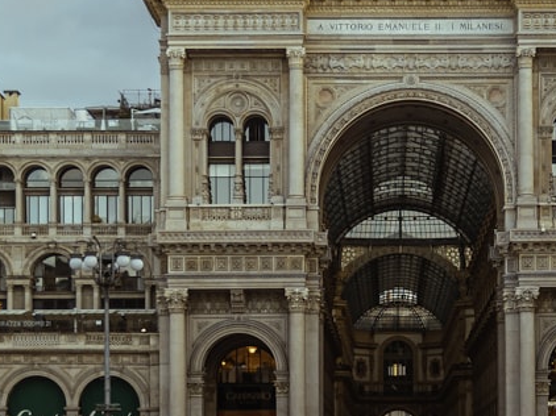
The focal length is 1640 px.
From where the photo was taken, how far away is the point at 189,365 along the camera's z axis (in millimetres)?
80267

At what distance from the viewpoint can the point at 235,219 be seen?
80.2 m

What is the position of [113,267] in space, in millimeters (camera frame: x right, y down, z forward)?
(-6340, 2334, 64336)

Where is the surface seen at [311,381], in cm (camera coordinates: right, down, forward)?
(163, 842, 7971)

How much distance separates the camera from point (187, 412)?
80.0 metres

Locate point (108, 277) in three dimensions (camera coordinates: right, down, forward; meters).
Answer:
(-6.55, 2.70, 64.44)

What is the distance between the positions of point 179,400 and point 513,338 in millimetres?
16303

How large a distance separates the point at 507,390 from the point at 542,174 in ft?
35.0

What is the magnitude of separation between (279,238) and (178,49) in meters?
10.6

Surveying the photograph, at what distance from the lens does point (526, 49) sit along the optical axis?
79104 mm

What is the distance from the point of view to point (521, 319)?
256 feet

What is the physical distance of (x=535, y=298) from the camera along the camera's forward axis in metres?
77.8

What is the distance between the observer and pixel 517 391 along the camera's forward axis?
7828 centimetres

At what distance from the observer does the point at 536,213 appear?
78.4 meters

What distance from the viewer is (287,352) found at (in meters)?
79.6
